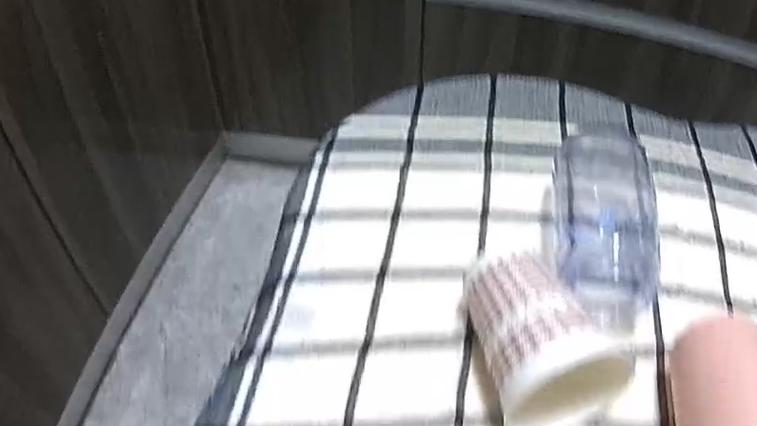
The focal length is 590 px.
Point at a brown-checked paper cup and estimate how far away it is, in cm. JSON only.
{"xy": [558, 371], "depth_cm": 26.8}
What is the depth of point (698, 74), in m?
0.808
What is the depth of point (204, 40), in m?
0.895
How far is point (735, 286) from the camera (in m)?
0.394
